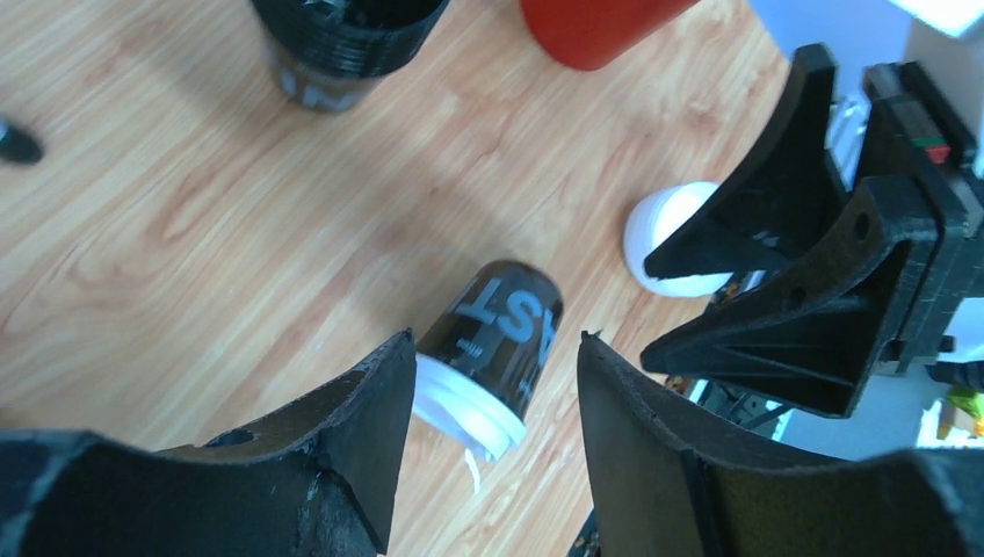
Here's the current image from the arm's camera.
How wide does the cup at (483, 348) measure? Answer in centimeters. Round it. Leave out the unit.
7
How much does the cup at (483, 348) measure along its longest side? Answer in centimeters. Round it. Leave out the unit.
11
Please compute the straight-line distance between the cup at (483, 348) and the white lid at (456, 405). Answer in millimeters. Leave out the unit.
35
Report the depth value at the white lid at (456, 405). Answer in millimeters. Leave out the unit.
270
